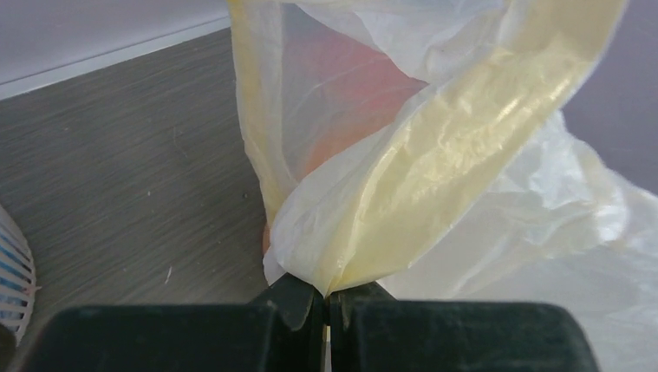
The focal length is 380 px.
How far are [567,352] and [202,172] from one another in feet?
1.993

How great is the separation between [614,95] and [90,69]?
2.833ft

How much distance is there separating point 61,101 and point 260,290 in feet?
1.329

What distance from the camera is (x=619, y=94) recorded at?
0.631 metres

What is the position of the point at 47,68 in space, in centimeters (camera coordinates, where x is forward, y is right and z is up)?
(55.8, -41.7, 17.4)

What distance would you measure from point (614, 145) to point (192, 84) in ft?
2.484

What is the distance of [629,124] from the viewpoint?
0.638 metres

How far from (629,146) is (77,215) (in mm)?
898

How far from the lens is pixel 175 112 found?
613mm

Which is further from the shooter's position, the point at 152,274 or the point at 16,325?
the point at 152,274

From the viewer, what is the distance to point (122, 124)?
575mm

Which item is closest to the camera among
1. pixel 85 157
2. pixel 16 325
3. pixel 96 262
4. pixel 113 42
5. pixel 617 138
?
pixel 16 325

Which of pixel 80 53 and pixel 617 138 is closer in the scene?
pixel 80 53

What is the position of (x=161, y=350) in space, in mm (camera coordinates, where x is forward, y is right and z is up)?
(31, -14, -14)

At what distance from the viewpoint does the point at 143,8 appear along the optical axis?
1.901 feet

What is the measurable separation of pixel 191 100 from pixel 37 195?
0.258 meters

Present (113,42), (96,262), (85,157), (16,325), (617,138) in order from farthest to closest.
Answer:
(617,138)
(113,42)
(85,157)
(96,262)
(16,325)

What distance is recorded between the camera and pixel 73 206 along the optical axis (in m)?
0.513

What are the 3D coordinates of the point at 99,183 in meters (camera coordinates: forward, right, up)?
(0.535, -0.328, 0.004)

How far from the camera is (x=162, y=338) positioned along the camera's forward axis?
0.103ft

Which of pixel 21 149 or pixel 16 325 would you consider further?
pixel 21 149

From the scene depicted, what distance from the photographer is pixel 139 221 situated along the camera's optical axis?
537mm

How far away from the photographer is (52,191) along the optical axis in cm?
51.0
